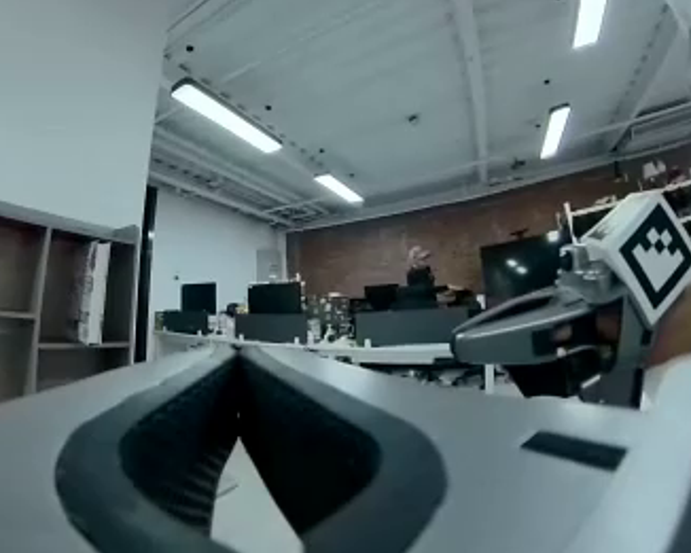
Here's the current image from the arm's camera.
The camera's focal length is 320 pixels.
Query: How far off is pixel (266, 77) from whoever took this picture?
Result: 2.30 m
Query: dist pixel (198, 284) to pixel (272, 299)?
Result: 1.15 m
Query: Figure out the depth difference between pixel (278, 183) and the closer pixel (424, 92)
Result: 1.77 m
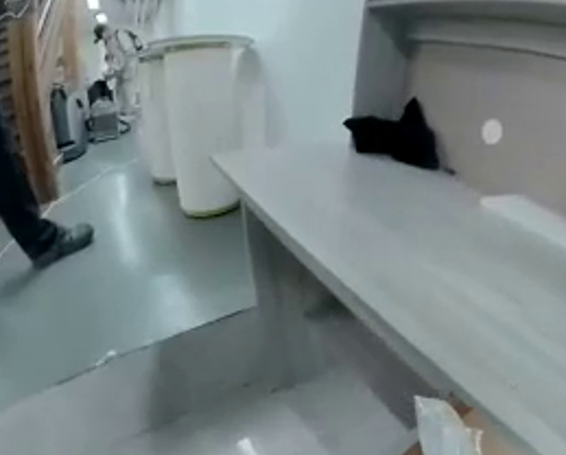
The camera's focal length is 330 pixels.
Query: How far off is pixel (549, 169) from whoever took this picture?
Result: 0.48 m
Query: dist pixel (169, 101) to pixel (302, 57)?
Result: 0.60 m
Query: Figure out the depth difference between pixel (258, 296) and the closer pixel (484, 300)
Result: 0.62 m
